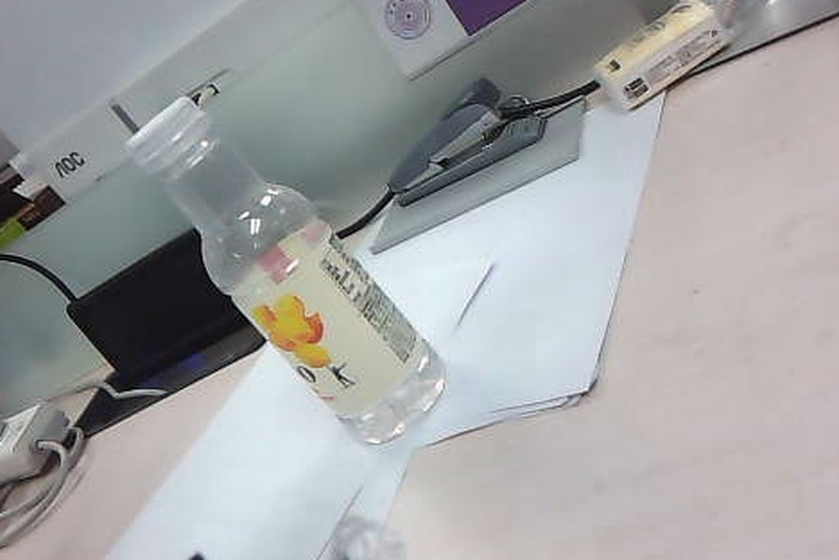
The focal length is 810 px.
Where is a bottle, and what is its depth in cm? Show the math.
Location: (302, 297)
Edge pixels: (157, 118), (416, 425)
Span in pixels = sqrt((416 - 157)^2 + (425 - 118)^2) = 402 px
Physical span: about 20.3 cm
Depth = focal length * physical span / span in pixels = 810 * 20.3 / 402 = 40.9 cm
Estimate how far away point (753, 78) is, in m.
0.488
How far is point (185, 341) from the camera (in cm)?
79.3
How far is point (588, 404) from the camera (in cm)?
35.7
